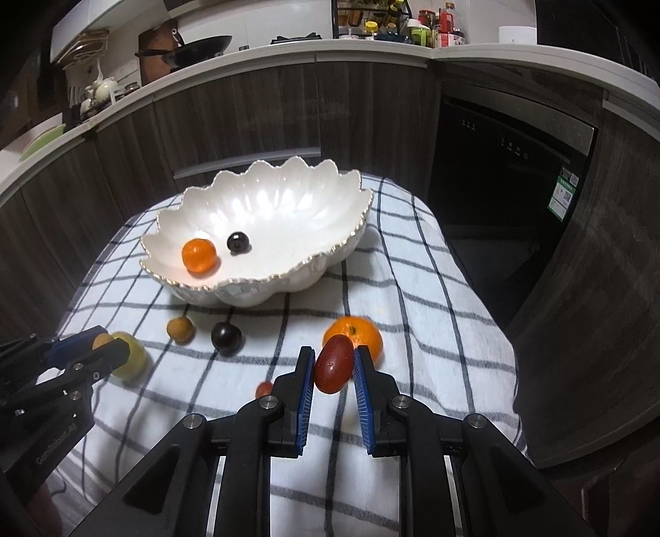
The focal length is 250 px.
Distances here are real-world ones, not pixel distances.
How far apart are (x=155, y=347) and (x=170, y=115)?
0.870 metres

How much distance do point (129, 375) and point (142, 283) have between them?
0.521 feet

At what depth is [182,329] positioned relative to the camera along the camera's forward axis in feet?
0.689

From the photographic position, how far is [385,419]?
69 millimetres

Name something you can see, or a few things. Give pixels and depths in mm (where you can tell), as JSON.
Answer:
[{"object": "red oval fruit", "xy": [333, 369], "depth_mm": 103}, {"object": "white scalloped bowl", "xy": [322, 264], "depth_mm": 206}, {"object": "wok", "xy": [202, 43]}, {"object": "orange", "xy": [361, 333], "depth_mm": 180}, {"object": "black oven", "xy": [507, 165], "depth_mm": 398}]

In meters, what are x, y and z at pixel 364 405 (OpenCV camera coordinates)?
(0.010, 0.040, 0.078)

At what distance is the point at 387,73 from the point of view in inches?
22.89

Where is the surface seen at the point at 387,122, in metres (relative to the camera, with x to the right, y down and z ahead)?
(0.180, -0.548, 0.713)

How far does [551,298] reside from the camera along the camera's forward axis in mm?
322

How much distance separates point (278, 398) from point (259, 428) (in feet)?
0.051

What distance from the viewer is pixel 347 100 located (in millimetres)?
658

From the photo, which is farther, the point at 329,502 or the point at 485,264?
the point at 485,264

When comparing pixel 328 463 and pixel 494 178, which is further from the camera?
pixel 494 178

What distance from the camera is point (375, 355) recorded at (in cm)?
17.9

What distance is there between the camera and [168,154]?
28.14 inches

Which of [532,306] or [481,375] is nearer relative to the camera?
[481,375]

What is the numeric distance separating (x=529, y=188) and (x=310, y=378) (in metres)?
0.507

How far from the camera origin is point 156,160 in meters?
0.721
